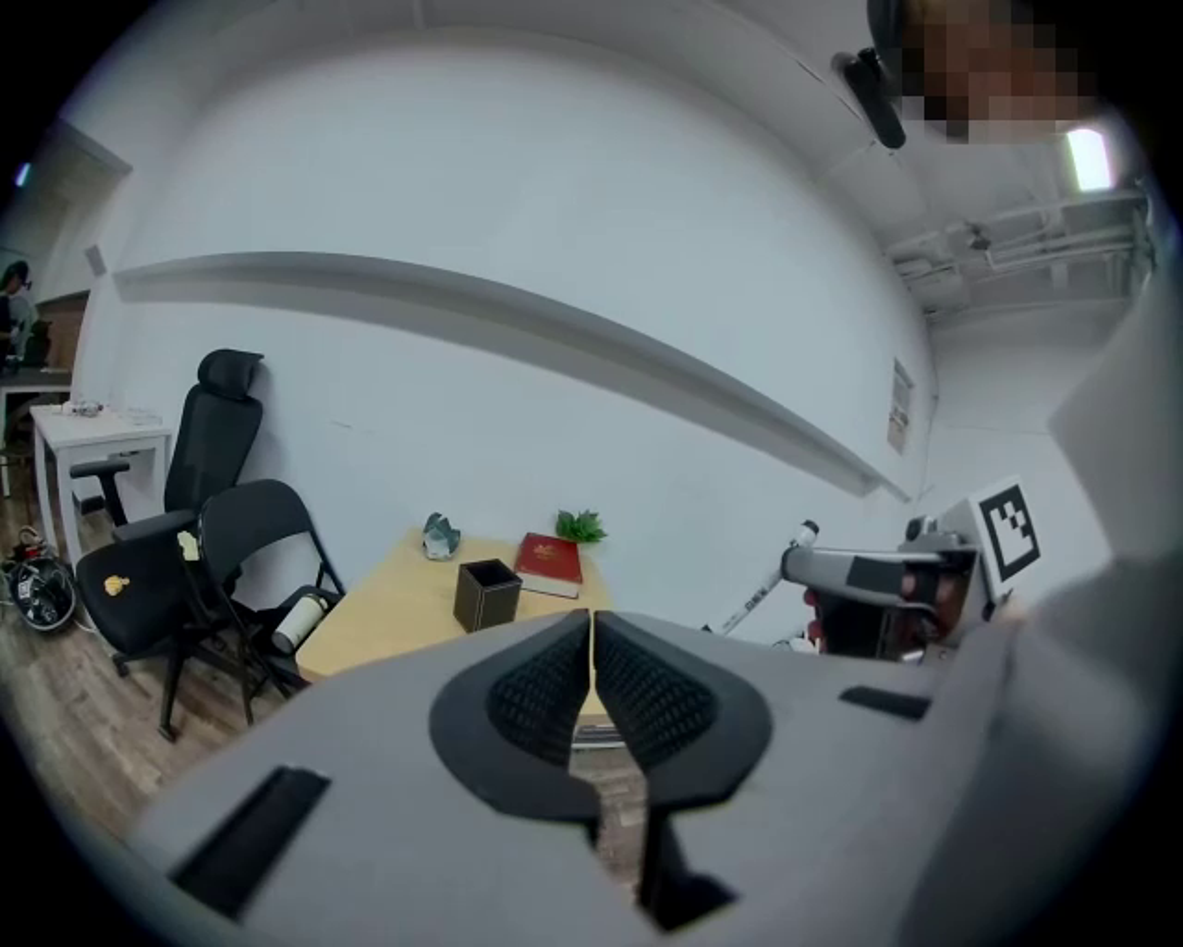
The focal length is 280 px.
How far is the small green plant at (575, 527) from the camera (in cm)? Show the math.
Physical size ≈ 16.1 cm
Edge pixels: (555, 527), (601, 527)
Size in the image = 601 - 555 = 46 px
Depth = focal length * physical size / size in the image = 280 * 16.1 / 46 = 98.0 cm
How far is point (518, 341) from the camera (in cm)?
83.0
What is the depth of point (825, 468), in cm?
128.3
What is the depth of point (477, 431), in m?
0.846
